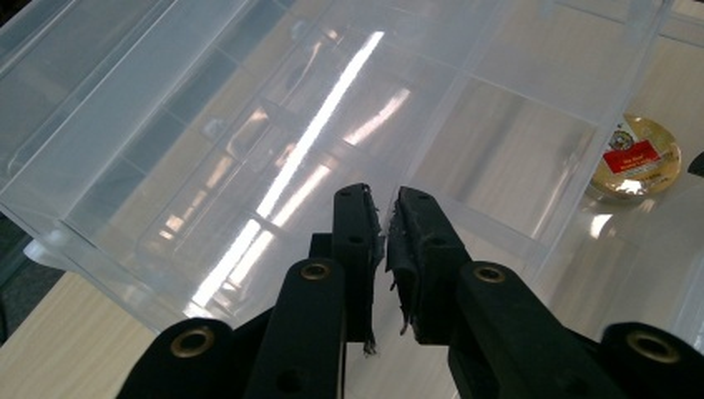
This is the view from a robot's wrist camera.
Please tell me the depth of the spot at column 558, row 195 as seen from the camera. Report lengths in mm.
299 millimeters.
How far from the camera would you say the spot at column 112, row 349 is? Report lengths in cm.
30.9 centimeters.
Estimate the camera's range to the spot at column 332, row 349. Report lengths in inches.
2.1 inches.
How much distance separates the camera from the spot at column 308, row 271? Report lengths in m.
0.075 meters.
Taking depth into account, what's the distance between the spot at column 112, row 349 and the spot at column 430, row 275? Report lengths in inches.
13.4 inches.
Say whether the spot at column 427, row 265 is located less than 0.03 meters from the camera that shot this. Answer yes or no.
No.
